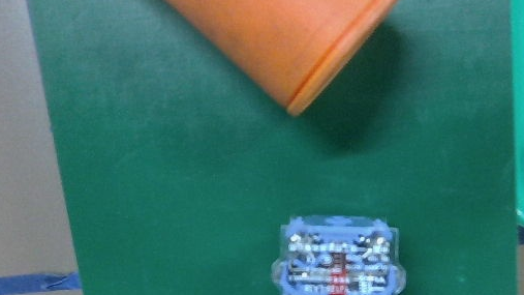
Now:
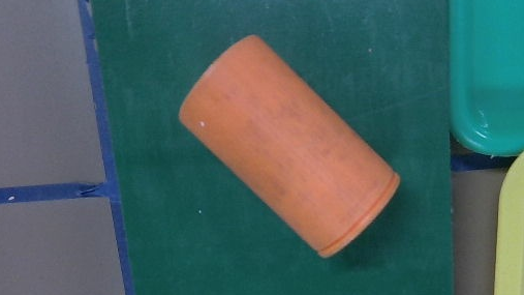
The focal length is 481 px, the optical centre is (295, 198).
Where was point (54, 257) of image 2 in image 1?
out of view
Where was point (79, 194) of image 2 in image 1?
[45, 287]
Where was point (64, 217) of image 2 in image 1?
out of view
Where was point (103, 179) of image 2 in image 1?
[74, 269]
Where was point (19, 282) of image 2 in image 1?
out of view
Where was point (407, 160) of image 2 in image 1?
[464, 263]
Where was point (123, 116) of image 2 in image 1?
[89, 217]
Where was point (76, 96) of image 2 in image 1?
[39, 171]
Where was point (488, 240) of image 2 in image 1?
out of view
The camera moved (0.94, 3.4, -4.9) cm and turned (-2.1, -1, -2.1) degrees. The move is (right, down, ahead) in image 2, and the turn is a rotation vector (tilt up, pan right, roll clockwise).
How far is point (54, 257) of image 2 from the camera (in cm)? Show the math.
Same point in image 1: out of view, so can't triangulate
Depth by eye ~ 30.3 cm
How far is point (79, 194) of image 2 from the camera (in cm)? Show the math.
Same point in image 1: (45, 287)
Lens distortion: small
With the camera's turn undone = (45, 287) rotated by (2.1, 1, 2.1) degrees = (54, 259)
Disparity in y = 259 - 194 = 65 px
Pixels from centre = 259 - 198 = 61 px
Depth = (focal length * move down - pixels from centre * move ahead) / disparity = (481 * 3.4 - 61 * (-4.9)) / 65 = (1635.4 - (-298.9)) / 65 = 1934.3 / 65 = 29.8 cm
